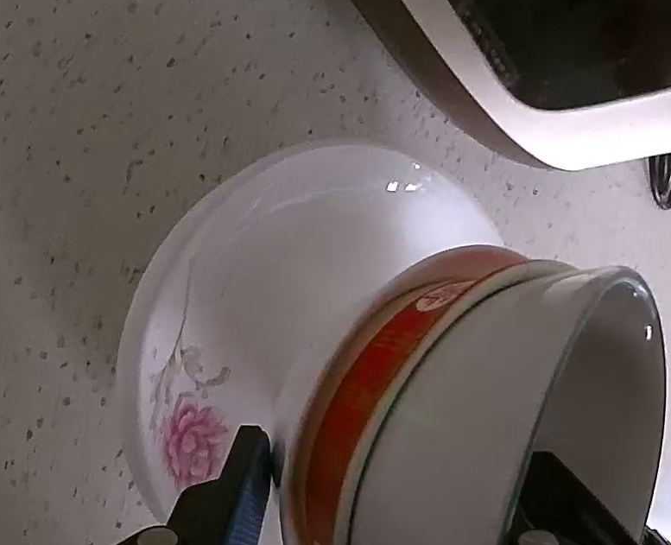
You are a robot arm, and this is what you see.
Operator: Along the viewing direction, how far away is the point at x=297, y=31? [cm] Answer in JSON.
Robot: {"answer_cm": 21.2}
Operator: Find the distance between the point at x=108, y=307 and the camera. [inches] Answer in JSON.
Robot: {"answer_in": 6.6}
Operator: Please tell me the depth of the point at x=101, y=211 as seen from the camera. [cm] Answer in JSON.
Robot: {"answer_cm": 16.7}
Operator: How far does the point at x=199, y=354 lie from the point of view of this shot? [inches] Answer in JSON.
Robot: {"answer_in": 5.8}
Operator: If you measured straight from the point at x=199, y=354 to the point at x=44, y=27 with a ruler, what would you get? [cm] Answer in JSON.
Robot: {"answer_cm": 12.7}
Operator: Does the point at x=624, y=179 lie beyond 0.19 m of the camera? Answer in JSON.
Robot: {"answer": true}
